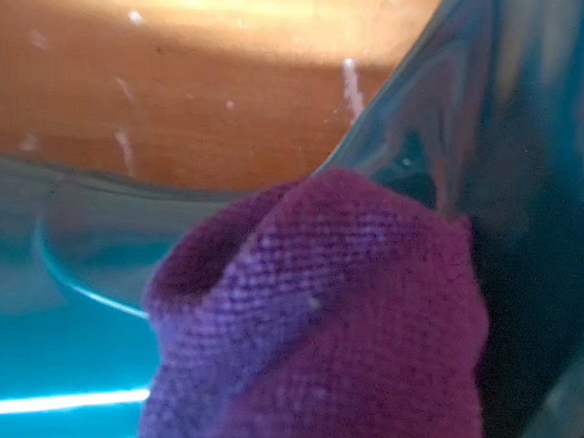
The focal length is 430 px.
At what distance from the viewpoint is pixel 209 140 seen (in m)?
0.219

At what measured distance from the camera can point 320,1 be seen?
166 mm

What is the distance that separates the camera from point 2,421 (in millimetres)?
132

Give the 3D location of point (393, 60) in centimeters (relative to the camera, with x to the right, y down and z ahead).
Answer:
(3.9, -5.7, 15.6)

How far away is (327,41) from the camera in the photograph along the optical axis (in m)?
0.169

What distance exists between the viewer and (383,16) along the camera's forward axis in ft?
0.502

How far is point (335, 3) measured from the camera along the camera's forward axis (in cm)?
16.2

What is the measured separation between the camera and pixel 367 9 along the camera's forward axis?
0.156m

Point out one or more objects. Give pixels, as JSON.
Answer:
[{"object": "cloth", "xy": [325, 355]}]

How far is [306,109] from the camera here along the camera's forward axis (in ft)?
0.600
